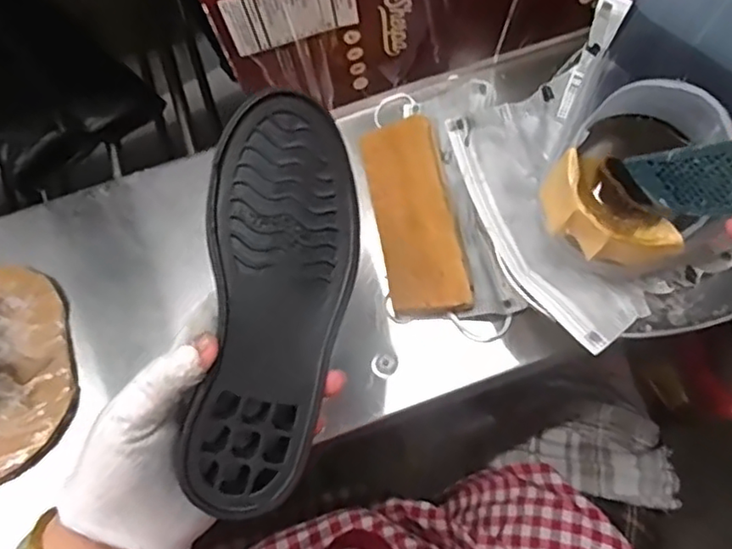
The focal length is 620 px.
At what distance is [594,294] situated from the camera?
36.7 centimetres

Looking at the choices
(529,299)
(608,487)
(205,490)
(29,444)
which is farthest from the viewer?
(608,487)

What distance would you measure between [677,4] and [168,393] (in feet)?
1.01

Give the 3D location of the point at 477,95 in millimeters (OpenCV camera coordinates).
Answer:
(79, -126, 430)

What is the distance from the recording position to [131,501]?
0.953 ft

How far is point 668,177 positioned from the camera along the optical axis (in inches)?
12.12

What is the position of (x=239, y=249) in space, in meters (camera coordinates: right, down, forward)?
(-0.062, -0.012, 0.312)

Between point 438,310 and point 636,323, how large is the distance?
126mm

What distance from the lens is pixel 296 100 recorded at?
0.32 m

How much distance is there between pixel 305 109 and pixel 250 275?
9.1 centimetres

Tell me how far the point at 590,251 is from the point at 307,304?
162mm

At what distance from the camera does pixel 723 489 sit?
1024 millimetres

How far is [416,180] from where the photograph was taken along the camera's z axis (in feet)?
1.48

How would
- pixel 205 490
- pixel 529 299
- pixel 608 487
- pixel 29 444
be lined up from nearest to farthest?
pixel 205 490, pixel 529 299, pixel 29 444, pixel 608 487

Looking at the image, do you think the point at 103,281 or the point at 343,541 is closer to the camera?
the point at 343,541

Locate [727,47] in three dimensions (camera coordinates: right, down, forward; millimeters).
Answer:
(181, -113, 296)

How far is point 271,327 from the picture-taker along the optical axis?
1.023 feet

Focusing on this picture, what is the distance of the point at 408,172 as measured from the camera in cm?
45.2

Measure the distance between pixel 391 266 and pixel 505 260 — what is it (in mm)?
85

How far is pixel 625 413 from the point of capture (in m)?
0.52

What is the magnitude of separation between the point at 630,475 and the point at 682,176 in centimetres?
29.2

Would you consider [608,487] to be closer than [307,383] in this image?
No
